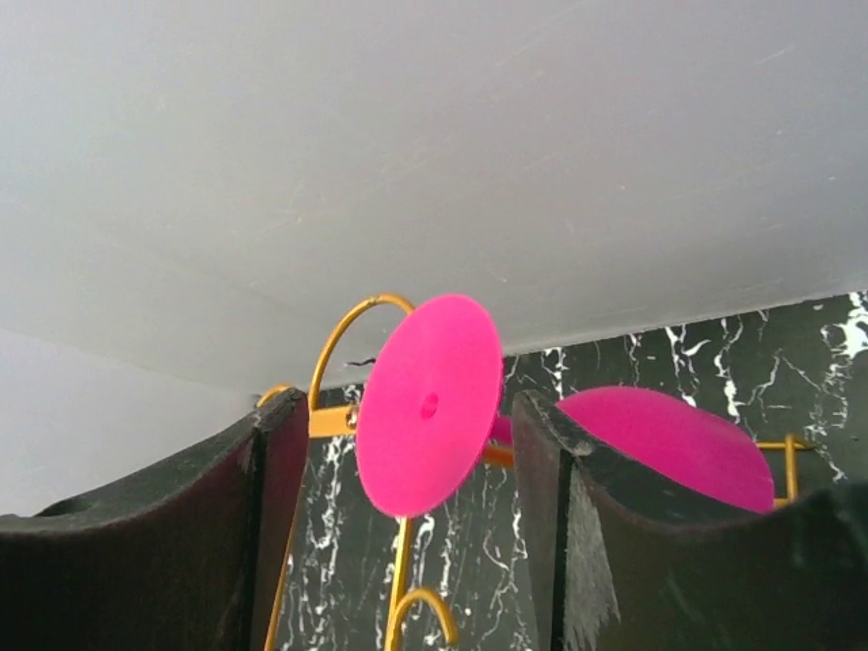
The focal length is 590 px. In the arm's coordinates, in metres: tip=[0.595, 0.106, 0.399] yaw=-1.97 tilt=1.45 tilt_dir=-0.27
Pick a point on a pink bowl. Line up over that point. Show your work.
Pink bowl: at (676, 441)
Spot straight below the gripper: (485, 431)
Offset right in the picture ≈ 0.011 m
Offset up in the picture ≈ 0.021 m
Picture right, in the arm's axes = (cos(yaw), sin(yaw)) = (cos(-1.97), sin(-1.97)) = (-0.389, -0.921)
Picture up, in the arm's axes = (-sin(yaw), cos(yaw)) = (0.921, -0.389)
Move = offset right * picture right + offset up * picture up = 0.011 * (-0.389, -0.921) + 0.021 * (0.921, -0.389) = (0.015, -0.018) m
Target = tip + move = (0.595, 0.106) + (0.015, -0.018) = (0.610, 0.088) m
Length of the move = sqrt(0.015^2 + (-0.018)^2) = 0.023 m
Lined up before moving (within 0.02 m)? 0.023 >= 0.02, so no
